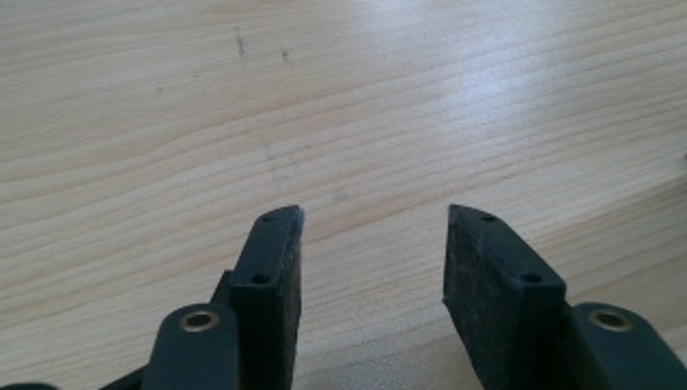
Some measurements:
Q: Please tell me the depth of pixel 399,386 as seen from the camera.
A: 12.2 centimetres
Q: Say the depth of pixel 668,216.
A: 15.6 centimetres
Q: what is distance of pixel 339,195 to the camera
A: 17.0 centimetres
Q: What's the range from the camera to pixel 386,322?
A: 13.5 centimetres
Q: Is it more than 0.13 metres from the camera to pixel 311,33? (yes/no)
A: Yes
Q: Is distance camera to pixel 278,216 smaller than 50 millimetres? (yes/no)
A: No
